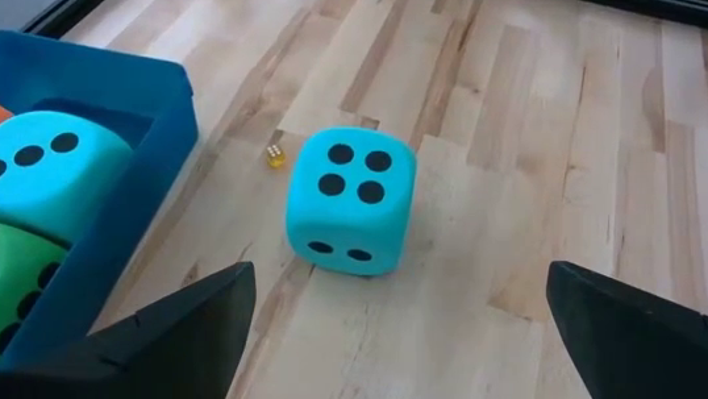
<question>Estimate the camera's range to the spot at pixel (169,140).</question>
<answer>about 35.0 centimetres</answer>
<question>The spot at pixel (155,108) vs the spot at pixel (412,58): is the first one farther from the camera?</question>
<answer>no</answer>
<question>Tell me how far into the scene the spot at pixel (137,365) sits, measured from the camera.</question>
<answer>about 6.1 centimetres</answer>
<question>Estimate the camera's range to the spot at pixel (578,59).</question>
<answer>about 46.1 centimetres</answer>
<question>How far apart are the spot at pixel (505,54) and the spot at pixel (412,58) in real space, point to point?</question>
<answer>about 10.5 centimetres</answer>
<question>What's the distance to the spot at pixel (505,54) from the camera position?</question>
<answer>about 46.3 centimetres</answer>
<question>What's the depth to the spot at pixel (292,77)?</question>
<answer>about 43.9 centimetres</answer>
